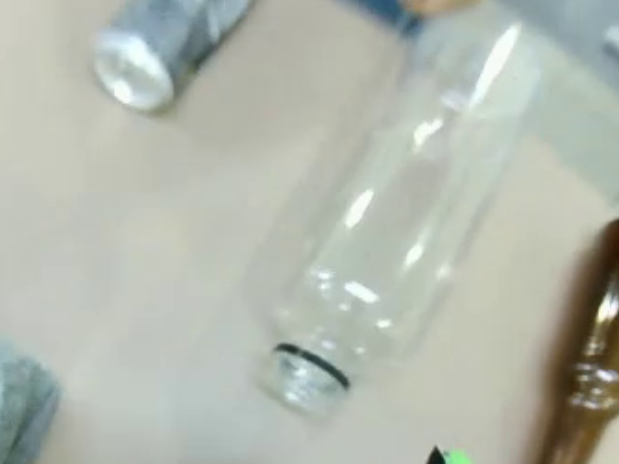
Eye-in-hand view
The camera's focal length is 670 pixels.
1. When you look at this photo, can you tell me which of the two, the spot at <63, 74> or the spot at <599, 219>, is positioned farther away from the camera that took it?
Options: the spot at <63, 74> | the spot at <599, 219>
the spot at <599, 219>
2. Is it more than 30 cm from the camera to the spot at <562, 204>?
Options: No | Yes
Yes
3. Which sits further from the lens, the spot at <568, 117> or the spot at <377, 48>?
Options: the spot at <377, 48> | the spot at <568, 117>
the spot at <568, 117>
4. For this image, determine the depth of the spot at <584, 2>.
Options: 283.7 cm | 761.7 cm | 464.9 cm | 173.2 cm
173.2 cm
